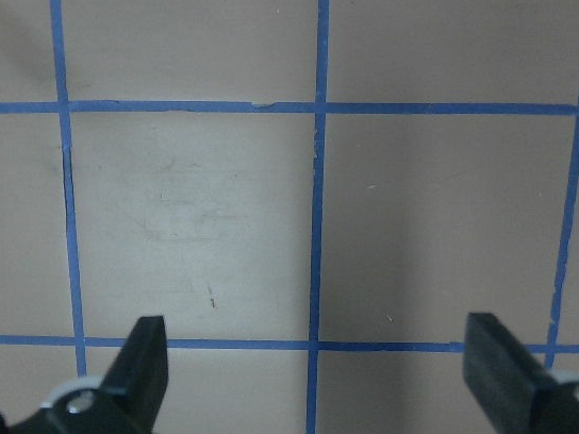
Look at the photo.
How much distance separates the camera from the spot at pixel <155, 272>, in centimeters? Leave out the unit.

48.9

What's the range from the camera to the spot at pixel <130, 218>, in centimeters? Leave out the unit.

47.7

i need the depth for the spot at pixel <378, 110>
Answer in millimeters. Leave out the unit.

456

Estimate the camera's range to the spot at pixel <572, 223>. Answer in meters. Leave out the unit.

0.480

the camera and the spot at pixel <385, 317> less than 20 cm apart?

no

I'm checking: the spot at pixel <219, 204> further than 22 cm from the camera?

yes

